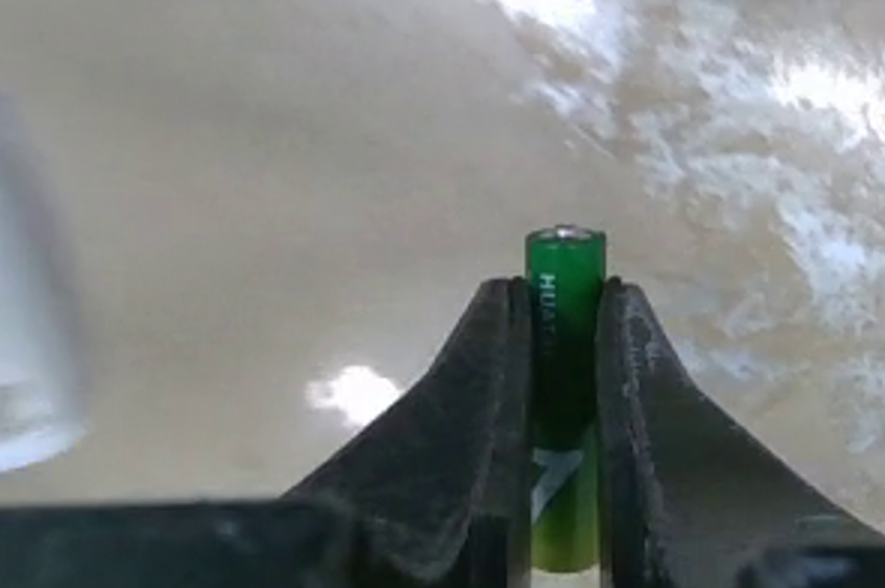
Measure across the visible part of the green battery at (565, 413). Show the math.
Actual size ≈ 3.9 cm
Edge pixels: (565, 226), (565, 571)
Size in the image = 571 − 226 = 345 px
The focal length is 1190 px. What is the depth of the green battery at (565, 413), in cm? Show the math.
Distance = focal length × actual size ÷ size in the image = 1190 × 3.9 ÷ 345 = 13.5 cm
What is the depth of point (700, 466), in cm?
8.8
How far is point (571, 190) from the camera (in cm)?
27.1
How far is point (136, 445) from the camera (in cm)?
28.6
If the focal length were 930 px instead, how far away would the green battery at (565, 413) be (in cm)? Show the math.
Distance = focal length × actual size ÷ size in the image = 930 × 3.9 ÷ 345 = 10.5 cm
